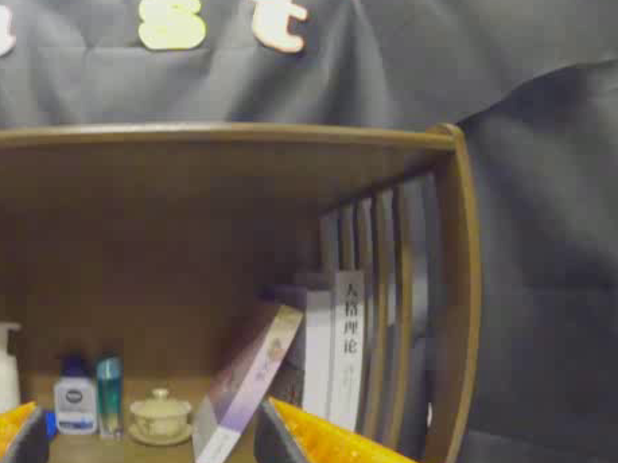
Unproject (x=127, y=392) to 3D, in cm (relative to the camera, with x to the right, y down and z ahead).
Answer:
(-24.2, 26.6, 53.7)

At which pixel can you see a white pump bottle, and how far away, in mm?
(3,368), 419 mm

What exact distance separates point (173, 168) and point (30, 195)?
18.9cm

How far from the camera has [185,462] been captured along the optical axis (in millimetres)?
446

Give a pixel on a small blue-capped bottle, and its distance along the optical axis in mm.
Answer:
[76,403], 482 mm

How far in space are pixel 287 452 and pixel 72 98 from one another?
105.1 cm

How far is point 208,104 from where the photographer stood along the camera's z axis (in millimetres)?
1029

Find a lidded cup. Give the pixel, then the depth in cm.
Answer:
(160, 415), 48.1 cm

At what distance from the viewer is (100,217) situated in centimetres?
55.3

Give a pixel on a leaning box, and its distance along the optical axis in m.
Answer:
(244, 385), 0.445 m

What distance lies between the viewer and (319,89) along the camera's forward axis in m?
1.17

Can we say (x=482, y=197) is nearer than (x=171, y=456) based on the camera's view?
No

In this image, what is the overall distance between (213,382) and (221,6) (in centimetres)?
116.3

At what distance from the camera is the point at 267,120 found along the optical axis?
1.09 m

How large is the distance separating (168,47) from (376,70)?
2.063 ft

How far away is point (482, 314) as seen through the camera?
89.6 centimetres

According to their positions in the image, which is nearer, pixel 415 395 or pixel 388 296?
pixel 388 296

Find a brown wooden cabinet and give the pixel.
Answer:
[131, 190]

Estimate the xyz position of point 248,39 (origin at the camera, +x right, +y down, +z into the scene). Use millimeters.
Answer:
(-132, -624, 1122)

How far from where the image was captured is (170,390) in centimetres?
55.7

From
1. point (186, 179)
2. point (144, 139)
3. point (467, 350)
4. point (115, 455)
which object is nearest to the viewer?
point (144, 139)

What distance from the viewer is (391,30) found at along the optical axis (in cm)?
120.3
